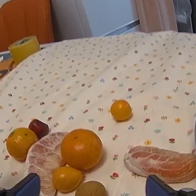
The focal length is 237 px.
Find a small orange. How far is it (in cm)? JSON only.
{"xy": [121, 109], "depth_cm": 27.9}
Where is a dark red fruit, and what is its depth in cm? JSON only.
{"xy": [39, 127], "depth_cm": 29.1}
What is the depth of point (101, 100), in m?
0.335
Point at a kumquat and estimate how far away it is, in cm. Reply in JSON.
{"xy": [66, 179], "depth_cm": 21.7}
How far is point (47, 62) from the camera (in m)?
0.517
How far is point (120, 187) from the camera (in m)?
0.210
